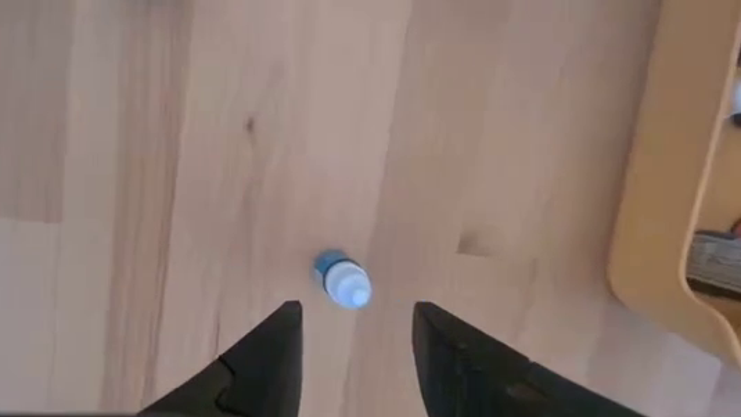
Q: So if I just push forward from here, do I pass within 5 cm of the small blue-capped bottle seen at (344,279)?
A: yep
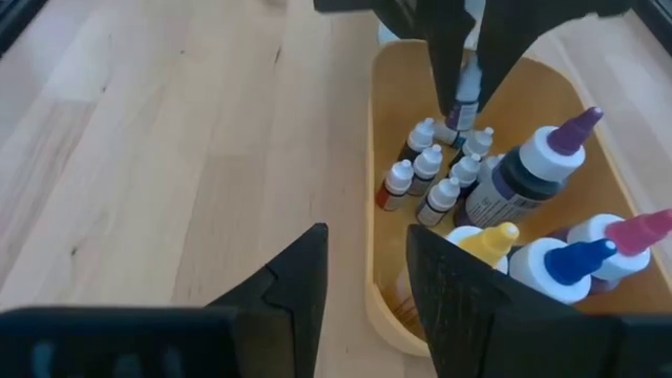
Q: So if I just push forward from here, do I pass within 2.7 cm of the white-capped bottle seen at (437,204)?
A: nope
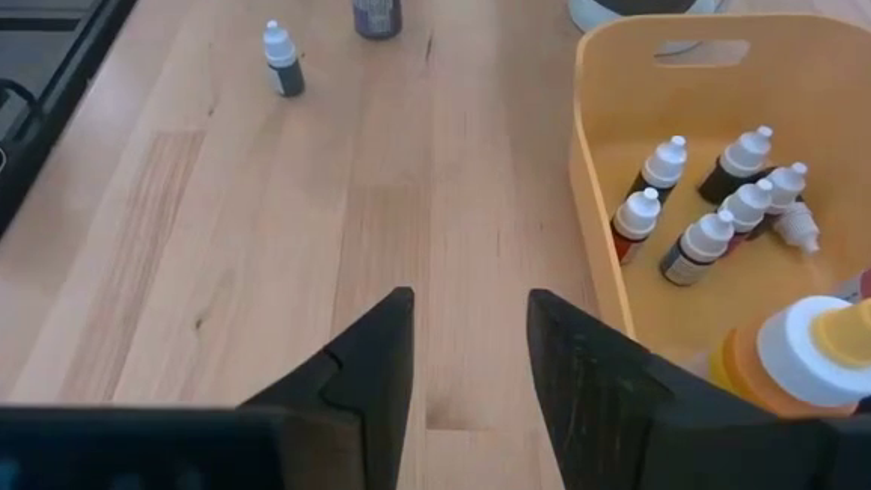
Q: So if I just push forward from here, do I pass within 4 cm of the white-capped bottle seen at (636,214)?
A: nope
